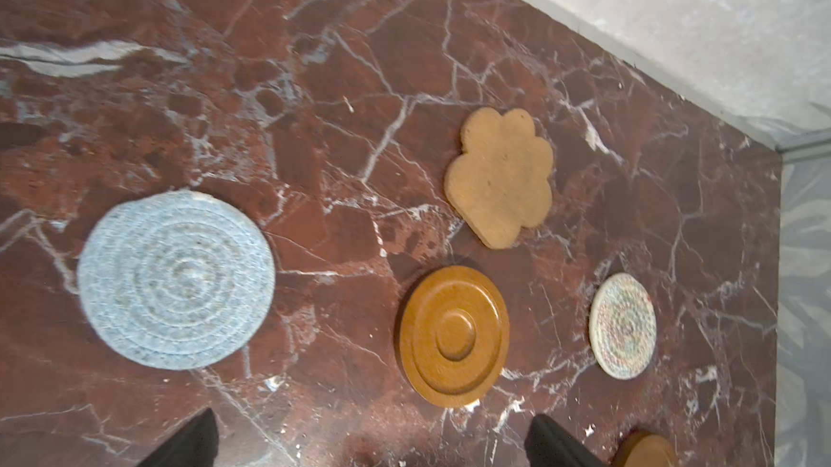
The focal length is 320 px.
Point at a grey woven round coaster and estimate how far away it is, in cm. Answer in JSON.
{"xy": [176, 261], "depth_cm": 20.2}
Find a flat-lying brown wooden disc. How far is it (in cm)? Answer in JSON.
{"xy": [453, 331], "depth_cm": 27.5}
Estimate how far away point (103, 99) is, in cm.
19.7
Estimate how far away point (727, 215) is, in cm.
45.0
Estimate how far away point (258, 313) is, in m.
0.22
